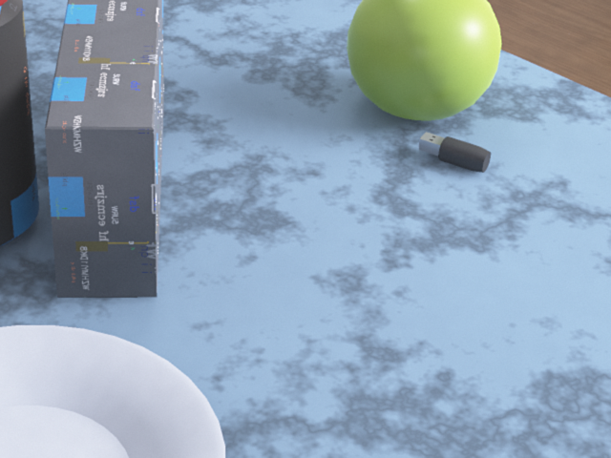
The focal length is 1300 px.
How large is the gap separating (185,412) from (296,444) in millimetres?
44

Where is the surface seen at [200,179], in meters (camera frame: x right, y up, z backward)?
(-0.051, 0.024, -0.639)

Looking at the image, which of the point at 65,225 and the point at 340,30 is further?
the point at 340,30

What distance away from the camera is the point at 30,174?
0.58m

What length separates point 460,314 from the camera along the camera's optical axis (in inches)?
22.16

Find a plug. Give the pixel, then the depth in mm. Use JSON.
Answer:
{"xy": [455, 152], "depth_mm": 654}

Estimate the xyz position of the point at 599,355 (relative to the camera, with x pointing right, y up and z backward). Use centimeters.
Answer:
(12.3, -5.3, -54.5)

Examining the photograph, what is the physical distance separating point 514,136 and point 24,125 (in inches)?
10.41

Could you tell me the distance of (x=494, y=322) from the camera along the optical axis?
0.56 m

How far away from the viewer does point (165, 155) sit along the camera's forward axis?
0.66 m

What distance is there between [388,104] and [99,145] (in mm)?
204

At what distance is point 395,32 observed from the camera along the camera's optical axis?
2.133ft

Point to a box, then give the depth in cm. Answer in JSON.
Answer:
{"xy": [107, 149], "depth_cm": 51.6}

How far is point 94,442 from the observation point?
0.48m

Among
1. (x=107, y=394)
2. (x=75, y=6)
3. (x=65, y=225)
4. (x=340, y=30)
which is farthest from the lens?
(x=340, y=30)

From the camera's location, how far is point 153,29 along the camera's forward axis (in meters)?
0.58

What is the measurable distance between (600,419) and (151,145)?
208mm

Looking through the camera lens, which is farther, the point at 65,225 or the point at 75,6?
the point at 75,6

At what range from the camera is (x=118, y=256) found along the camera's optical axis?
546mm
